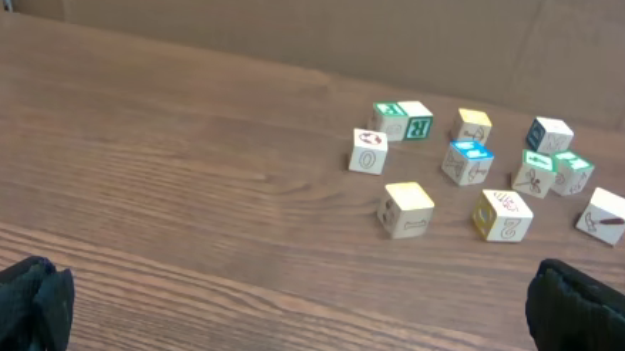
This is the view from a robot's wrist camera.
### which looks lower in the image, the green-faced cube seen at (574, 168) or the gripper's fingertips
the gripper's fingertips

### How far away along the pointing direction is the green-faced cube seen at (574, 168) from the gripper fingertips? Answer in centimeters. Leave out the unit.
29.2

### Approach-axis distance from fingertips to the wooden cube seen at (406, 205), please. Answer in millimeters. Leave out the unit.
214

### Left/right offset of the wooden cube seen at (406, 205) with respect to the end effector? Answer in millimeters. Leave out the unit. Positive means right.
93

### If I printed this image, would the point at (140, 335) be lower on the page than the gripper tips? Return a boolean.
true

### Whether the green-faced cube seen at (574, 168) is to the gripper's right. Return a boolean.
true

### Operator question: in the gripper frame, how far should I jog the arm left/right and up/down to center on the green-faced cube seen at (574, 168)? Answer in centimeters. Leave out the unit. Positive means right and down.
(27.0, 15.3)

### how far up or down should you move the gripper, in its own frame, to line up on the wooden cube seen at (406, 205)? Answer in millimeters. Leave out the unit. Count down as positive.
137

